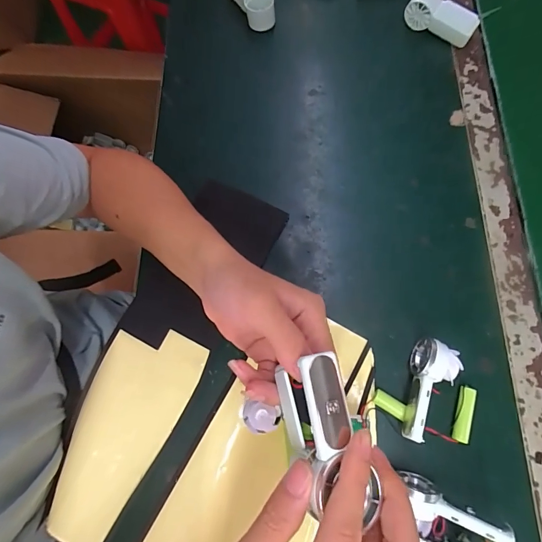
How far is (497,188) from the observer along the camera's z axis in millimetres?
390

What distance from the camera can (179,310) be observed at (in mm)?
387

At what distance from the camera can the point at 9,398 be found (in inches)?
12.16

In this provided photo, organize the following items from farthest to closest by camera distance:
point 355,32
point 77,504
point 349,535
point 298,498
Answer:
point 355,32, point 77,504, point 298,498, point 349,535

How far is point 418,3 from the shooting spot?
418mm

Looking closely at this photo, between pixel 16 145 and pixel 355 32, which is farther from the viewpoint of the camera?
pixel 355 32

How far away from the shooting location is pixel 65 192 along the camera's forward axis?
12.90 inches

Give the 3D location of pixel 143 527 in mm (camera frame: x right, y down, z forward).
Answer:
(-117, 237, 345)

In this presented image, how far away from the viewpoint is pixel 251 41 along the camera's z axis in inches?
23.42

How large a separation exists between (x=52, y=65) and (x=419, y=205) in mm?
960

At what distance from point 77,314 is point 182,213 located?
0.27m

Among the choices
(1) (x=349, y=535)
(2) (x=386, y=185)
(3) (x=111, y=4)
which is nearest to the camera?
(1) (x=349, y=535)

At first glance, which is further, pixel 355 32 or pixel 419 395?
pixel 355 32

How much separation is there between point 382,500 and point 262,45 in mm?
667

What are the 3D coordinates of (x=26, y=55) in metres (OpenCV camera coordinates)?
(-0.591, -0.529, 0.850)

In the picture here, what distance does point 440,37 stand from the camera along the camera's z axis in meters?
0.44

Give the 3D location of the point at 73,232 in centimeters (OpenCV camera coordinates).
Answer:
(-40.3, -8.3, 73.3)

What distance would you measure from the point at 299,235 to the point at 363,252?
0.248ft

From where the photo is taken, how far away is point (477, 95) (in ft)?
1.38

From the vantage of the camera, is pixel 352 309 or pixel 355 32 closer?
pixel 352 309

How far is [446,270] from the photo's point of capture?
1.230 ft

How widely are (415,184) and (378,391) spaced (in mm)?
241

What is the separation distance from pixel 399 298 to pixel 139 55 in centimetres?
93.6
